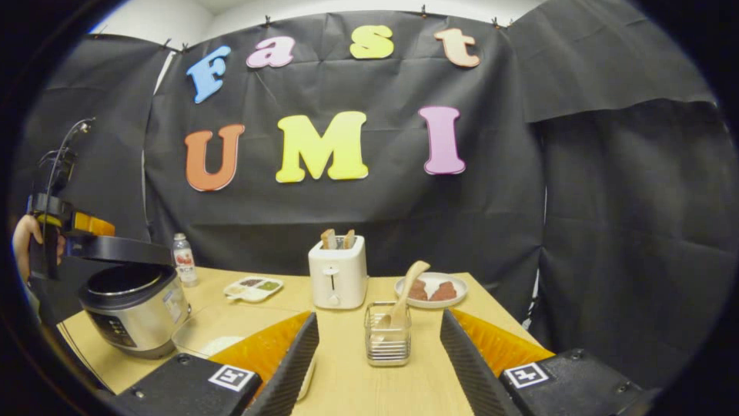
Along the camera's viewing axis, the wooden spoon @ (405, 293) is 0.392 metres out.
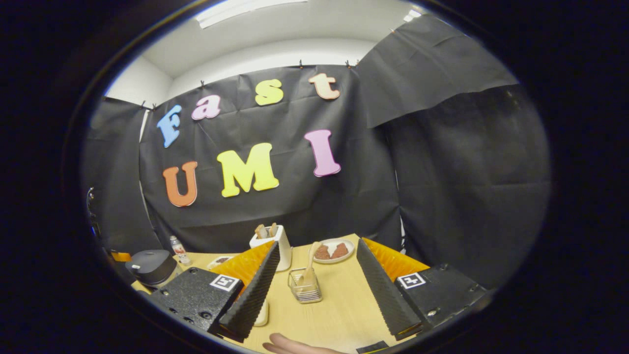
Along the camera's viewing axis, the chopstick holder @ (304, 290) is 0.298 metres out.
